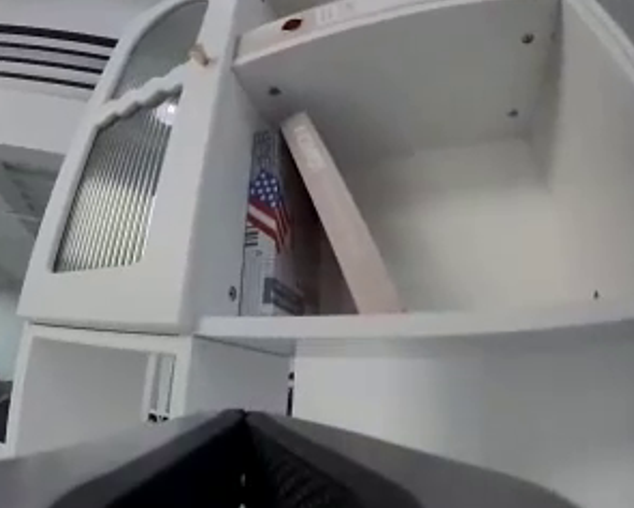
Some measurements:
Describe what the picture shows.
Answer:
A gripper's view looks up at a white cabinet with a ribbed-glass door and an open shelf holding a flag-printed item and a pale pinkish one leaning beside it.
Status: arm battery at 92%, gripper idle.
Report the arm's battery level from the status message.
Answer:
The arm's battery is at 92%.
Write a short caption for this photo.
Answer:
White cabinet with a mostly empty shelf
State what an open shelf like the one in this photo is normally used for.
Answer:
It is normally used for storing or displaying things such as books and boxes.
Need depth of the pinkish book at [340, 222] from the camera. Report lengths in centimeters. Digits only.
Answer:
31.6
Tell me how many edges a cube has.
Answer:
A cube has 12 edges.
